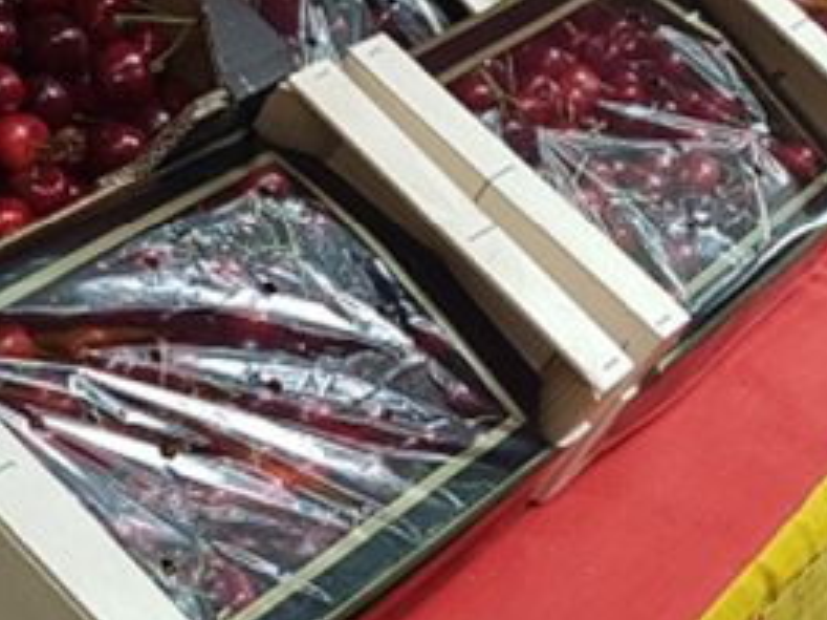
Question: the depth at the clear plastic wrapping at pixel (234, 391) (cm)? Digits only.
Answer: 177.6

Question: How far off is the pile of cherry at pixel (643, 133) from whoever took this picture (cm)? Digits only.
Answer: 208.4

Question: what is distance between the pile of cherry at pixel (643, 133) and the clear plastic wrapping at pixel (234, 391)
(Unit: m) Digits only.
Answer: 0.414

